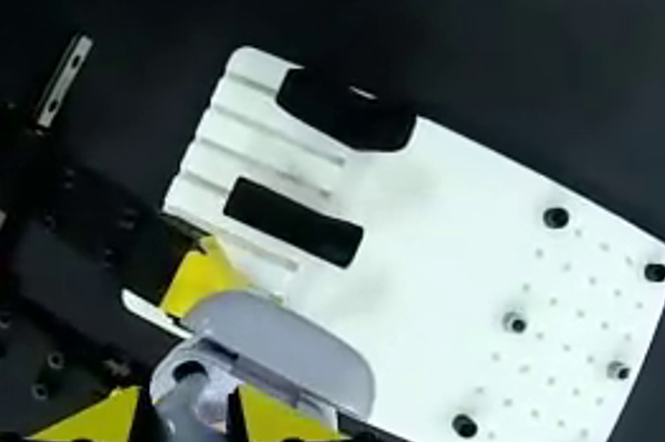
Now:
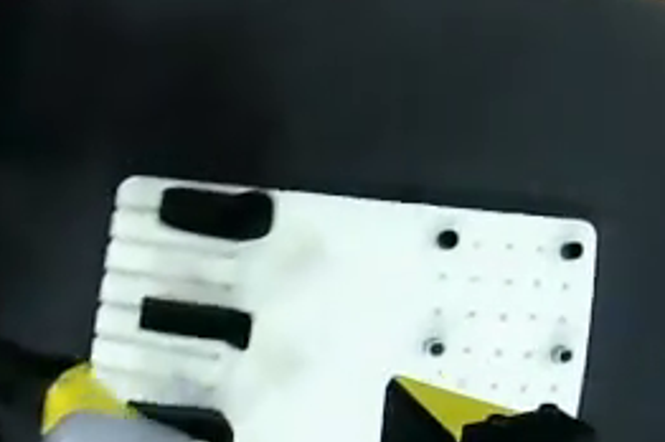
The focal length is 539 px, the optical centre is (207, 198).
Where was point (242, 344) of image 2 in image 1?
[342, 258]
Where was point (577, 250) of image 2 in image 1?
[661, 273]
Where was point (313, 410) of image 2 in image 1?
[378, 354]
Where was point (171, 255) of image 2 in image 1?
[272, 143]
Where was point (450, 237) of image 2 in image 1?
[558, 216]
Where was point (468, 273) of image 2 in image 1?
[562, 258]
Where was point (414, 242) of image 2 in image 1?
[524, 209]
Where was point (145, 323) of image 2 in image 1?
[230, 209]
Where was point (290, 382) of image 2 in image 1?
[368, 314]
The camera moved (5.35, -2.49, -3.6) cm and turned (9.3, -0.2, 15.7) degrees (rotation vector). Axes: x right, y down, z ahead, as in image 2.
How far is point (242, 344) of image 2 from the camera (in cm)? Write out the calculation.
Same point in image 1: (342, 258)
Lens distortion: small
Without the rotation = (342, 258) rotated by (-9.3, 0.2, -15.7) degrees = (371, 307)
Disparity in x = 371 - 242 = 129 px
Pixels from centre = 371 - 207 = 164 px
Depth = (focal length · move right - pixels from centre · move ahead) / disparity = (539 · 5.35 - 164 · (-3.6)) / 129 = (2883.65 - (-590.4)) / 129 = 3474.05 / 129 = 26.9 cm
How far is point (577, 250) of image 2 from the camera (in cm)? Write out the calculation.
Same point in image 1: (661, 273)
Lens distortion: too large to triangulate
Estimated depth ≈ 25.2 cm
